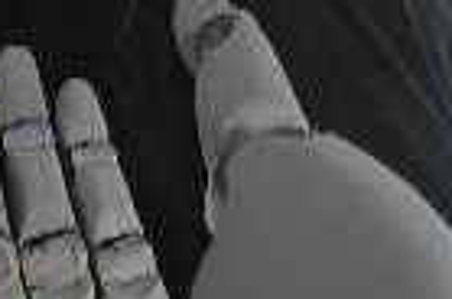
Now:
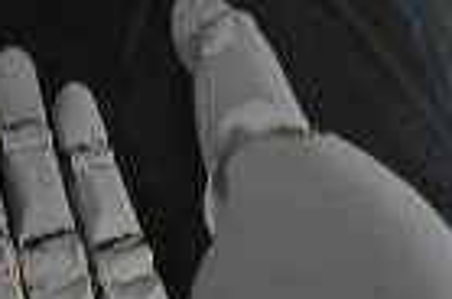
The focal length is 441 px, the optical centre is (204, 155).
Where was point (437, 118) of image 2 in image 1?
[434, 111]
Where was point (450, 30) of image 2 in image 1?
[447, 20]
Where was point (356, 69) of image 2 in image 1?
[354, 58]
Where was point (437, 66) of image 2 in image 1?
[434, 56]
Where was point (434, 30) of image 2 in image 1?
[431, 21]
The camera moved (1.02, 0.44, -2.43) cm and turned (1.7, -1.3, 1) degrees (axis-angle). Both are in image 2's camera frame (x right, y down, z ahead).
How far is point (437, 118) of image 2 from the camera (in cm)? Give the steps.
In image 1: (434, 111)
Lens distortion: too large to triangulate
Estimated depth ≈ 148.5 cm
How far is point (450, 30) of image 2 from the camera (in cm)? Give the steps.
In image 1: (447, 20)
Lens distortion: too large to triangulate
Estimated depth ≈ 183.0 cm
